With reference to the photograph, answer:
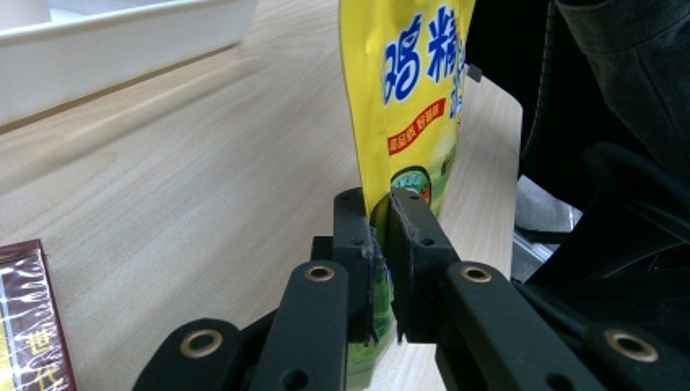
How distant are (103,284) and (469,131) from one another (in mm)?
339

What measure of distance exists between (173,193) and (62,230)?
48 millimetres

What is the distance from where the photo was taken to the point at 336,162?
0.25m

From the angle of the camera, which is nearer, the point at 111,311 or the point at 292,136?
the point at 111,311

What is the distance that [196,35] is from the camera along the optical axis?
8.81 inches

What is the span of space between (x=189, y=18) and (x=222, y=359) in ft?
0.70

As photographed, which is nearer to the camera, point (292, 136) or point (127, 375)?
point (127, 375)

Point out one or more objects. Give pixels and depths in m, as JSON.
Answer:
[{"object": "pouch", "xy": [415, 90], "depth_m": 0.111}]

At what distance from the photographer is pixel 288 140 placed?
0.24 meters

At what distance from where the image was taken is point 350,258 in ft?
0.27

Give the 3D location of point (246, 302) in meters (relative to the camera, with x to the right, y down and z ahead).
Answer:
(-0.045, 0.049, 0.161)

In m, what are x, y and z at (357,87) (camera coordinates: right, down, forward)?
(0.003, -0.026, 0.086)

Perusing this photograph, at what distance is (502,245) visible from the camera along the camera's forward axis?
271 millimetres

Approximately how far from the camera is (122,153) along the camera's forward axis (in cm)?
18.0

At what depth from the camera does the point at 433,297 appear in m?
0.08

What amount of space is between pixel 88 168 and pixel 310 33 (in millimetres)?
250

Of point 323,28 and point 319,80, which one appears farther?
point 323,28

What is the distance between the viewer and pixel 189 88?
0.751 feet
